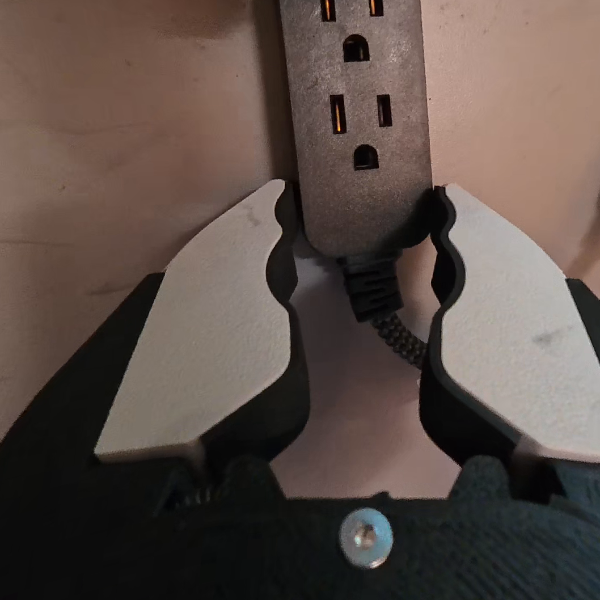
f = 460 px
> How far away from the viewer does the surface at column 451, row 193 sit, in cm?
11.2 cm or so.
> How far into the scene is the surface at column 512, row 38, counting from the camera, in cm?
It's roughly 13.1 cm from the lens.
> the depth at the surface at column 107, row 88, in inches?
Roughly 5.2 in.
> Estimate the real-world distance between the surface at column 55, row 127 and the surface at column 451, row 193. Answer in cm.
Around 11.4 cm.
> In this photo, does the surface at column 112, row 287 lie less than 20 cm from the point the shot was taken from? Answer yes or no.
Yes.
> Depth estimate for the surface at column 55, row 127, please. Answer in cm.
It's about 13.5 cm away.
